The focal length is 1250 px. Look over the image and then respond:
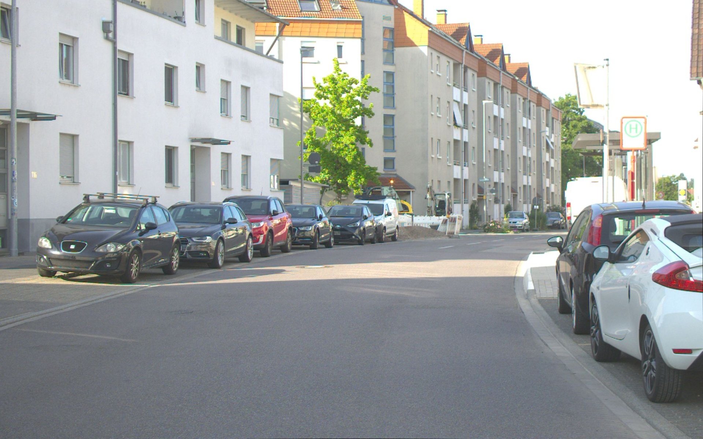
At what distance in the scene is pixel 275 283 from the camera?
2176cm

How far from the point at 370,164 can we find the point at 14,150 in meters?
41.0

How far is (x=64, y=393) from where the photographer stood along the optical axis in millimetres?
9745

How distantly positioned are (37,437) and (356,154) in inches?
2490

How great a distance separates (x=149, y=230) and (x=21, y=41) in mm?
11182

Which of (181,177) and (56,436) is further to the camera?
(181,177)

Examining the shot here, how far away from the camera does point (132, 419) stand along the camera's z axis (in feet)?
28.0

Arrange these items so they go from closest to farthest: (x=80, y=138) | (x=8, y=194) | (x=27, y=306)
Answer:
1. (x=27, y=306)
2. (x=8, y=194)
3. (x=80, y=138)

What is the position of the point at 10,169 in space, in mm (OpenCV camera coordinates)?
(-8812, -1174, 32665)

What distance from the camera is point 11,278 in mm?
21618

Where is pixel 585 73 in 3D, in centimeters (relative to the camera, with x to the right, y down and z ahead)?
(367, -219, 1946)

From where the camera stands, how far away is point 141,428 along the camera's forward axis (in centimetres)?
820

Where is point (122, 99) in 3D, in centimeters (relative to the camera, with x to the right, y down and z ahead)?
(-682, -346, 3779)

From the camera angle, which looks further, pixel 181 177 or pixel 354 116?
pixel 354 116

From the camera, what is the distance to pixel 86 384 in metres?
10.1

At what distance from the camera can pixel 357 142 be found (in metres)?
73.5

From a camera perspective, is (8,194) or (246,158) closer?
(8,194)

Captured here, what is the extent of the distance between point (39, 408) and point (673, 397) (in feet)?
14.9

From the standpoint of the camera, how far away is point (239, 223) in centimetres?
2842

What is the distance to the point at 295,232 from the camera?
3476 centimetres

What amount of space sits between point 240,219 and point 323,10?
49785 millimetres

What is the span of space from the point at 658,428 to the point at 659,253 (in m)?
1.71

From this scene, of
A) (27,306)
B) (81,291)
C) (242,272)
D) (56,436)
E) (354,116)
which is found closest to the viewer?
(56,436)
